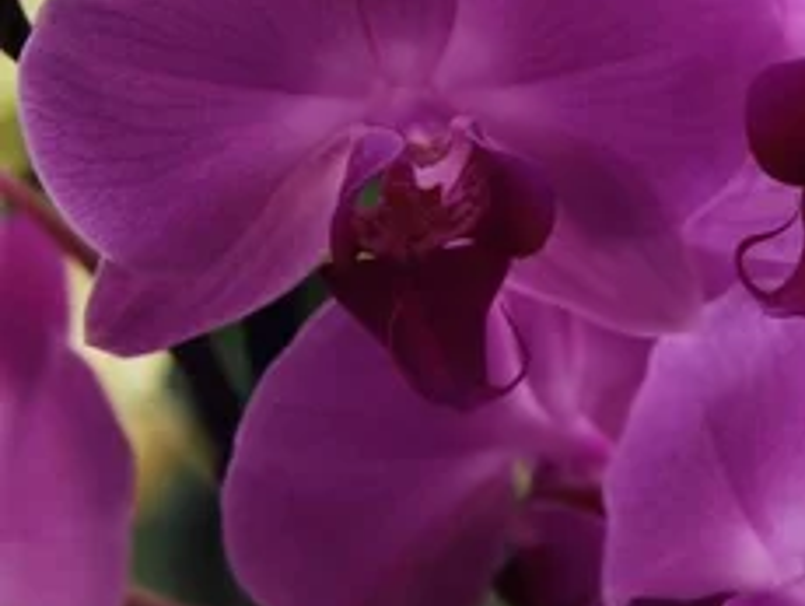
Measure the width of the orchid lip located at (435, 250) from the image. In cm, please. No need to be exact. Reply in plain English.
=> Width-wise, the orchid lip located at (435, 250) comes in at 3 centimetres.
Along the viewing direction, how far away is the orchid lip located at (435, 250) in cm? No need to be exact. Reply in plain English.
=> From the lens, the orchid lip located at (435, 250) is about 50 centimetres away.
